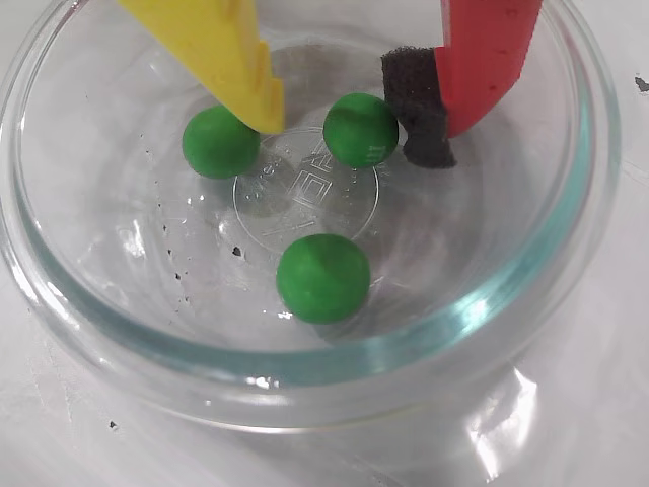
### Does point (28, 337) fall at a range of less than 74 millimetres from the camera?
No

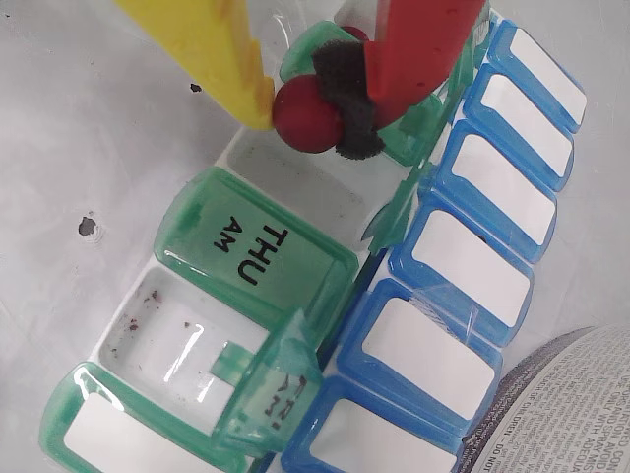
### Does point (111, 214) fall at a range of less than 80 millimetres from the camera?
No

